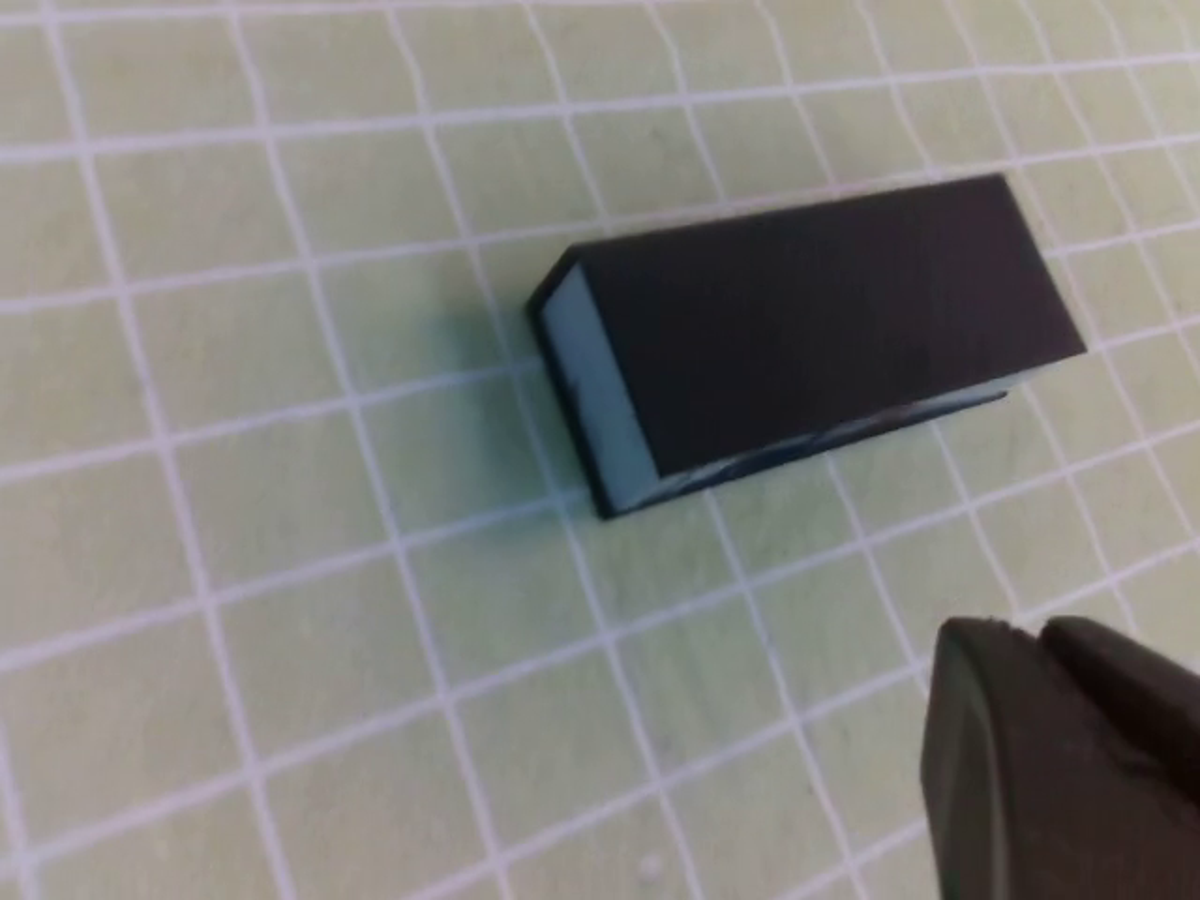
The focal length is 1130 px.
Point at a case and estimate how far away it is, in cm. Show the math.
Pixel: (807, 338)
Edges: (769, 213), (841, 444)
Apparent span = √((841 - 769)² + (444 - 213)²) = 242 px
Real span ≈ 7.0 cm
Depth = focal length × real span / apparent span = 1130 × 7.0 / 242 = 32.7 cm
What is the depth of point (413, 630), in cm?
29.3
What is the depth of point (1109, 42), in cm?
50.8
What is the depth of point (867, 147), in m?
0.417
